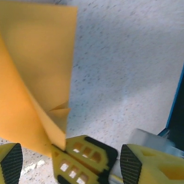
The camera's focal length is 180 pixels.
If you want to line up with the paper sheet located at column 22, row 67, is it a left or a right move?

left

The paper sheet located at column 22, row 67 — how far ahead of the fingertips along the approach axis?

approx. 83 millimeters

